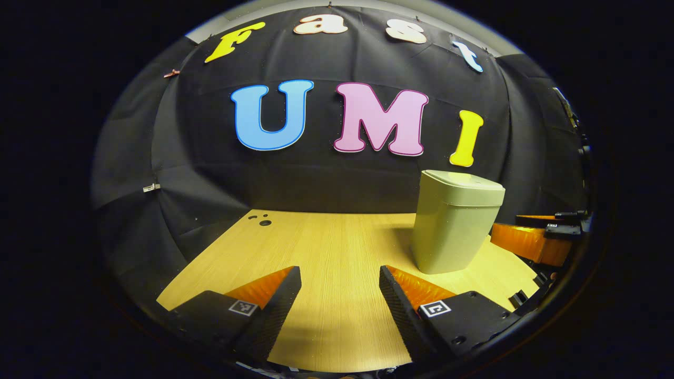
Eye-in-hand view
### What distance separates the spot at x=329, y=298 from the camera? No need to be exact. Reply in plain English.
The distance from the camera to the spot at x=329, y=298 comes out to 32 cm.

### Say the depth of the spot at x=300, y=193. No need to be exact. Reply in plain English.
The picture puts the spot at x=300, y=193 at a depth of 71 cm.

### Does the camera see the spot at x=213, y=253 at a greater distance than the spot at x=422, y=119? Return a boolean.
False

